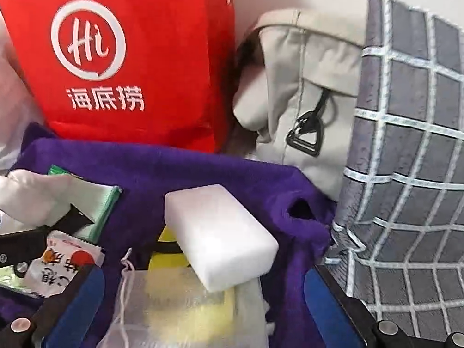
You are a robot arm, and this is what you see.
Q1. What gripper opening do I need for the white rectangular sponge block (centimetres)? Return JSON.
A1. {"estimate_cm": 5.4}

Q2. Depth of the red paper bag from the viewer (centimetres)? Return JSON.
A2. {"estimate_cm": 20.6}

